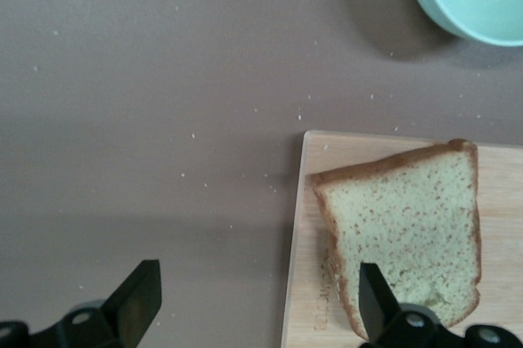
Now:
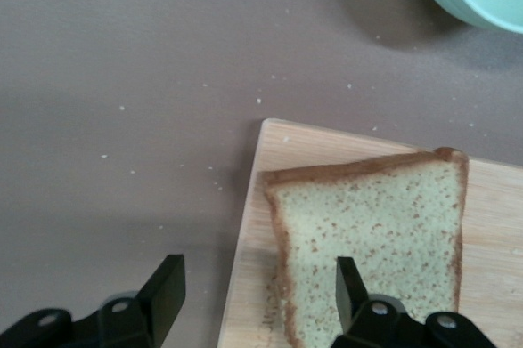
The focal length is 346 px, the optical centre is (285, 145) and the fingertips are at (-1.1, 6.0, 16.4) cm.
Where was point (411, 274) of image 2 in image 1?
[438, 245]
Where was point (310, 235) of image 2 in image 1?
[353, 221]
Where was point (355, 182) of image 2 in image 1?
[385, 175]
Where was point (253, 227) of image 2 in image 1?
[305, 219]
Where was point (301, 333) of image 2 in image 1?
[353, 300]
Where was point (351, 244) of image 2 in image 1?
[387, 225]
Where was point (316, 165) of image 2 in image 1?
[352, 164]
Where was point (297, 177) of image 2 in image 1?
[338, 176]
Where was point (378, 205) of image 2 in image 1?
[405, 192]
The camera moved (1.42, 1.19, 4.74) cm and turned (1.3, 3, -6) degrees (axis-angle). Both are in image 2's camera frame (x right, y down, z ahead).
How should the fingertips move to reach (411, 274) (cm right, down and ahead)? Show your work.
Match in image 1: (438, 245)
Lens distortion: small
With the camera's turn undone = (438, 245) rotated by (-1.3, -3, 6) degrees = (406, 266)
Parallax in y = 266 - 274 = -8 px, too small to triangulate
Depth ≈ 20.2 cm
Right of the camera = (x - centre x) · depth / focal length = (411 - 285) · 20.2 / 346 = 7.4 cm
Down from the camera = (y - centre y) · depth / focal length = (274 - 145) · 20.2 / 346 = 7.5 cm
Offset = (right, down, depth) - fingertips = (7.4, 7.5, 20.2) - (-1.1, 6.0, 16.4) = (8.5, 1.5, 3.8) cm
Between the fingers? no
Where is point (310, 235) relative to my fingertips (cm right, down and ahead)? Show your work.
Match in image 1: (353, 221)
Lens distortion: small
With the camera's turn undone = (353, 221) rotated by (-1.3, -3, 6) degrees = (326, 234)
Parallax in x = 326 - 310 = 16 px
Pixels from centre = 326 - 285 = 41 px
Depth = (focal length · move right - pixels from centre · move ahead) / parallax = (346 · 1.42 - 41 · 4.74) / 16 = (491.32 - 194.34) / 16 = 296.98 / 16 = 18.6 cm
Right of the camera = (x - centre x) · depth / focal length = (310 - 285) · 18.6 / 346 = 1.3 cm
Down from the camera = (y - centre y) · depth / focal length = (235 - 145) · 18.6 / 346 = 4.8 cm
Offset = (right, down, depth) - fingertips = (1.3, 4.8, 18.6) - (-1.1, 6.0, 16.4) = (2.4, -1.2, 2.2) cm
Between the fingers? no
